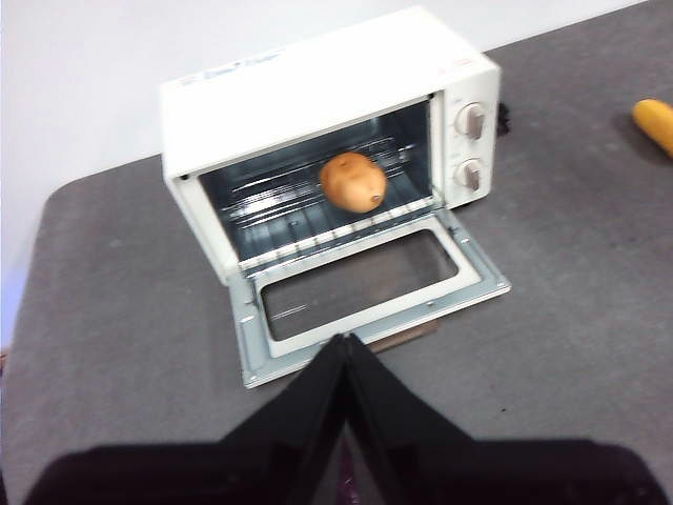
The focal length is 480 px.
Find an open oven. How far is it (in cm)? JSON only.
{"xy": [314, 84], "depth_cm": 53.8}
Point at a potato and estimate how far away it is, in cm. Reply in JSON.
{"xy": [353, 182], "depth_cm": 53.6}
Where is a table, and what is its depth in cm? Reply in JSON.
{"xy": [116, 316], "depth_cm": 63.3}
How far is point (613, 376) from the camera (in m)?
0.467
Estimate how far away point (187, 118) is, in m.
0.535
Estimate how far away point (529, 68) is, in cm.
86.7
